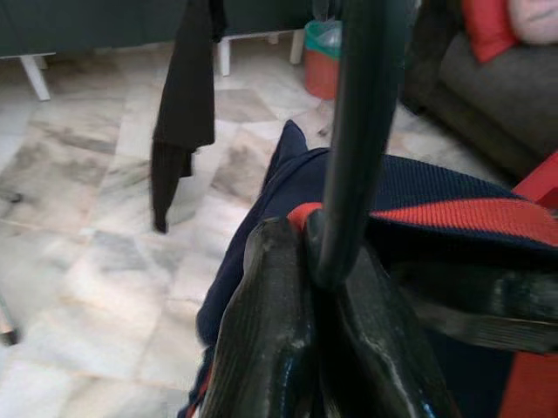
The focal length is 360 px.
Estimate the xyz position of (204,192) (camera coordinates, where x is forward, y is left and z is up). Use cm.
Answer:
(107.7, 24.5, 5.1)

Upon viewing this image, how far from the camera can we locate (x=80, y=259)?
881mm

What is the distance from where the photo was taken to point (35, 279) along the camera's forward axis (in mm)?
836

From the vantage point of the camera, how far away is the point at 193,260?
3.021ft

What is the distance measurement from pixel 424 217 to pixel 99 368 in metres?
0.841

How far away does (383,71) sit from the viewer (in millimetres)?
52

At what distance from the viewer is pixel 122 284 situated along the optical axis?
33.72 inches

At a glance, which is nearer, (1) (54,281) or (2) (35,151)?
(1) (54,281)

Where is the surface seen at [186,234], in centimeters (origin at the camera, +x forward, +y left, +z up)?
(96.8, 27.1, -7.2)

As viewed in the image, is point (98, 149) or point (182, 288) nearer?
point (182, 288)

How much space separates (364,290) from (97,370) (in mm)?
850

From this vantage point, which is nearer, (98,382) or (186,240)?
(98,382)

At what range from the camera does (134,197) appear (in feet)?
3.374

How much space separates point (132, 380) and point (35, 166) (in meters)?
0.727

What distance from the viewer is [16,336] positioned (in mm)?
750

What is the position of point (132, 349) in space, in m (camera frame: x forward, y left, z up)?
(0.768, 0.336, -0.311)

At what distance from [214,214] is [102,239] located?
30.2cm

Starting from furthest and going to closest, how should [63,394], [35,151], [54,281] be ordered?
[35,151]
[54,281]
[63,394]

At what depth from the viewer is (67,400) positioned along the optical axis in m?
0.690

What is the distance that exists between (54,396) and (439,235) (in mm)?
860

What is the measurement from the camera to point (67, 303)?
813 millimetres

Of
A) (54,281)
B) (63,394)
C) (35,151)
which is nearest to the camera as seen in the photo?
(63,394)

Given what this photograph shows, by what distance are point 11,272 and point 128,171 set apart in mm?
405
